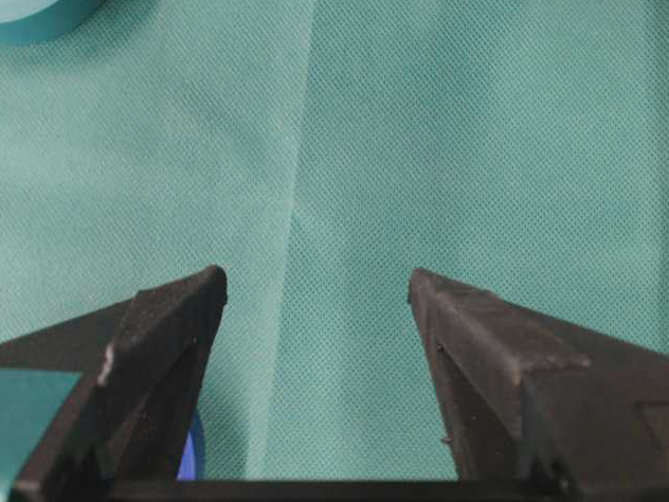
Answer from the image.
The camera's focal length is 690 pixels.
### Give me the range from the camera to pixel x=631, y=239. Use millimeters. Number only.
219

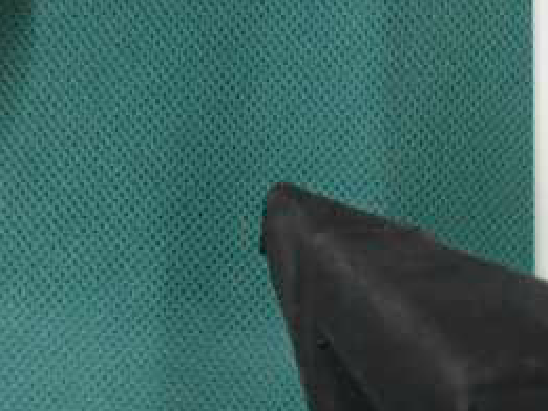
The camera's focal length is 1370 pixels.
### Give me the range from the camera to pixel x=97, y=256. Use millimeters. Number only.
230

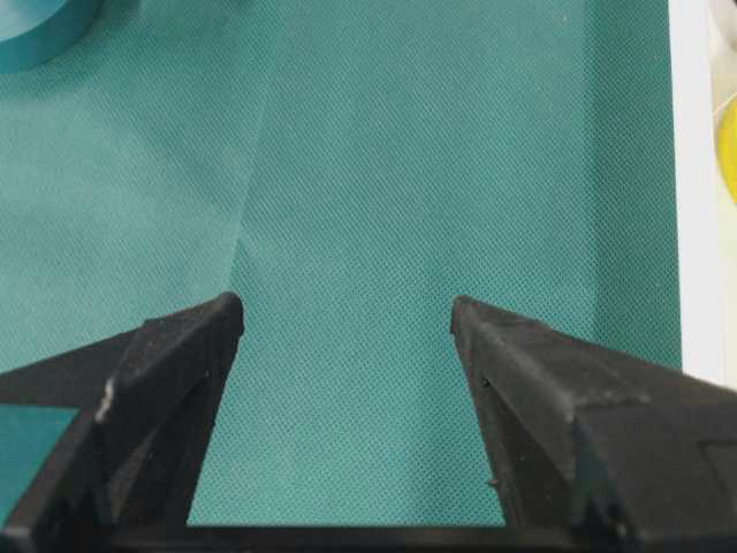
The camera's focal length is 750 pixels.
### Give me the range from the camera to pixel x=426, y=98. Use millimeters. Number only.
255

